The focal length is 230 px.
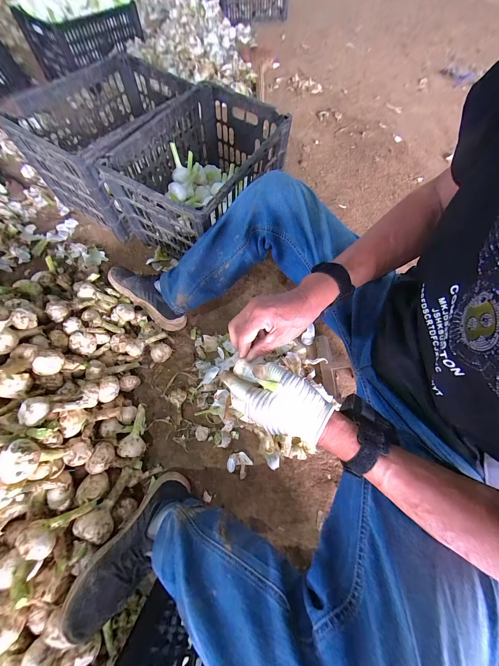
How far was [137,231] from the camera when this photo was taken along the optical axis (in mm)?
747

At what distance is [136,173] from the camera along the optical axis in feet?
2.231

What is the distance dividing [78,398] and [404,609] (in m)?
0.592

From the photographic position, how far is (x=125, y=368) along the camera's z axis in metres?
0.613

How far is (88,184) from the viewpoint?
0.625 m

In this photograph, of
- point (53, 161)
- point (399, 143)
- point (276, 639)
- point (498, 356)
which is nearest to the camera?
point (498, 356)

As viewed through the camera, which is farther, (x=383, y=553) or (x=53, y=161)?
(x=53, y=161)

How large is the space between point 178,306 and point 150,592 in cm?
59.8

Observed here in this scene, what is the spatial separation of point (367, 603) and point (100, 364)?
621 mm

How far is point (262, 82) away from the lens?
1227mm

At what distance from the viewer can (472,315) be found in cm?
21.5

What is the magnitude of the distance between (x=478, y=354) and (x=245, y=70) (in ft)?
5.968

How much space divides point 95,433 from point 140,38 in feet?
6.220

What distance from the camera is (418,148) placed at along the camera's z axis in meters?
1.030

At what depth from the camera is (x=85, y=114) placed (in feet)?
2.612

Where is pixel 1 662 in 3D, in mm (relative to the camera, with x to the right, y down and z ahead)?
(-394, 523, 364)

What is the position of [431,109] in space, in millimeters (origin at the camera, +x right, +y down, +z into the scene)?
(903, -1108, 1138)

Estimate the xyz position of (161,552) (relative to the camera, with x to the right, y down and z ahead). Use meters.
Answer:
(-0.150, 0.375, 0.392)

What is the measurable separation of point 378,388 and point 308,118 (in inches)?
52.15

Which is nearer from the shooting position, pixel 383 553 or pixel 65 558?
pixel 383 553

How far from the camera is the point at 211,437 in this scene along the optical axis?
0.578 meters

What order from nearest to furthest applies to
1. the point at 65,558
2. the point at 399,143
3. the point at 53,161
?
the point at 65,558 → the point at 53,161 → the point at 399,143

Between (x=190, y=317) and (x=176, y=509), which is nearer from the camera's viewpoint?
(x=176, y=509)
